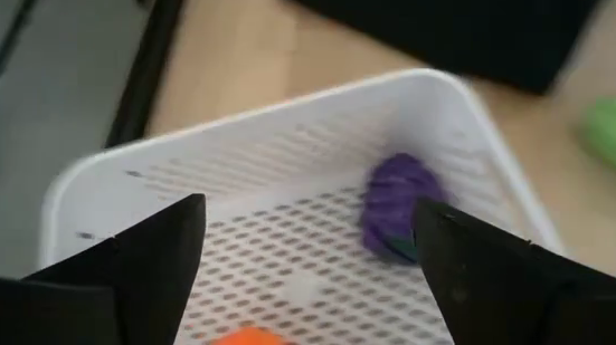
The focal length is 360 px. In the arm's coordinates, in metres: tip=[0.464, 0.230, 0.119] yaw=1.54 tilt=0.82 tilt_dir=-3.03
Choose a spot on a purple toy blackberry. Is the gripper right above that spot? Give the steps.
Purple toy blackberry: pixel (401, 182)
Where the gripper would land: (324, 266)
Offset right in the image ≈ 0.043 m
Offset up in the image ≈ 0.034 m
Image right, in the arm's axes = (cos(yaw), sin(yaw)) = (cos(1.54), sin(1.54)) = (0.031, 1.000)
Image up, in the arm's axes = (-sin(yaw), cos(yaw)) = (-1.000, 0.031)
Move = offset right · image right + offset up · image up = 0.043 · (0.031, 1.000) + 0.034 · (-1.000, 0.031) = (-0.033, 0.044) m
Target = tip + move = (0.464, 0.230) + (-0.033, 0.044) = (0.431, 0.274) m
Length of the move = √((-0.033)² + 0.044²) = 0.055 m
Lined up (within 0.02 m)? 0.055 ≥ 0.02, so no
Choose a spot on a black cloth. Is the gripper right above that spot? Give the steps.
Black cloth: pixel (479, 6)
Where the gripper would land: (324, 266)
Offset right in the image ≈ 0.120 m
Offset up in the image ≈ 0.172 m
Image right, in the arm's axes = (cos(yaw), sin(yaw)) = (cos(1.54), sin(1.54)) = (0.031, 1.000)
Image up, in the arm's axes = (-sin(yaw), cos(yaw)) = (-1.000, 0.031)
Move = offset right · image right + offset up · image up = 0.120 · (0.031, 1.000) + 0.172 · (-1.000, 0.031) = (-0.168, 0.125) m
Target = tip + move = (0.464, 0.230) + (-0.168, 0.125) = (0.296, 0.355) m
Length of the move = √((-0.168)² + 0.125²) = 0.209 m
Lined up (within 0.02 m)? 0.209 ≥ 0.02, so no
